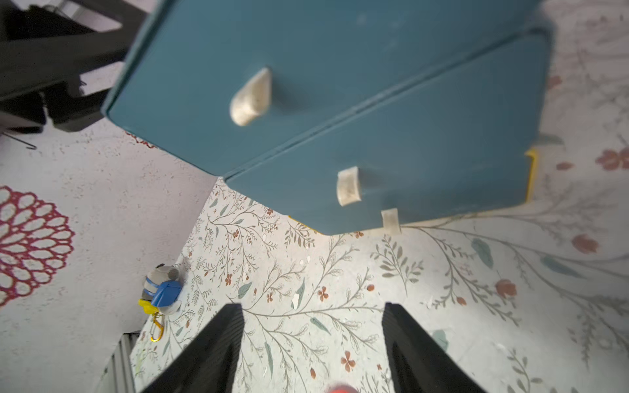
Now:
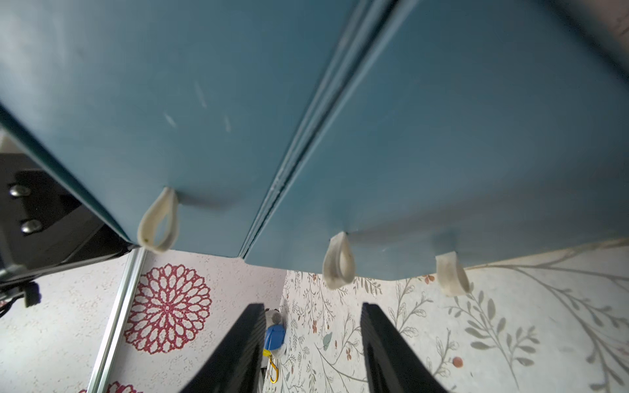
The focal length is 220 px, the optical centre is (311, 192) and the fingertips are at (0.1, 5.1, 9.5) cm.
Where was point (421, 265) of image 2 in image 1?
[367, 219]
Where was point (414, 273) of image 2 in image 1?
[351, 230]
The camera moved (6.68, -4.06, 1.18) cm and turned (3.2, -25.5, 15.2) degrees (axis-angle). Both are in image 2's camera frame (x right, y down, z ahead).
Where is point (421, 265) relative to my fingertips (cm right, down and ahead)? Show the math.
Match in image 1: (367, 219)
Lens distortion: small
With the camera's turn undone = (367, 219) rotated by (-3.2, 25.5, -15.2) degrees = (503, 205)
Shift in x = 503 - 421 = 82 px
Pixels from centre = 503 - 311 = 192 px
Depth = (focal length * move right - pixels from centre * move ahead) / shift = (220 * 6.68 - 192 * 1.18) / 82 = (1469.6 - 226.56) / 82 = 1243.04 / 82 = 15.2 cm
Right of the camera: about 7.5 cm
Down from the camera: about 4.7 cm
Offset = (right, down, depth) - fingertips = (7.5, 4.7, 15.2) - (0.1, 5.1, 9.5) = (7.4, -0.4, 5.7) cm
If I closed now, would that point be between the fingertips? no
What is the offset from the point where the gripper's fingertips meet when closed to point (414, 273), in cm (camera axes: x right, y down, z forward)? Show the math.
Match in image 1: (351, 230)
Lens distortion: small
With the camera's turn undone = (351, 230) rotated by (-3.2, 25.5, -15.2) degrees = (483, 223)
Shift in x = 483 - 414 = 69 px
Pixels from centre = 483 - 311 = 172 px
Depth = (focal length * move right - pixels from centre * move ahead) / shift = (220 * 6.68 - 172 * 1.18) / 69 = (1469.6 - 202.96) / 69 = 1266.64 / 69 = 18.4 cm
Right of the camera: about 8.6 cm
Down from the camera: about 6.4 cm
Offset = (right, down, depth) - fingertips = (8.6, 6.4, 18.4) - (0.1, 5.1, 9.5) = (8.5, 1.3, 8.9) cm
If I closed now, would that point be between the fingertips? no
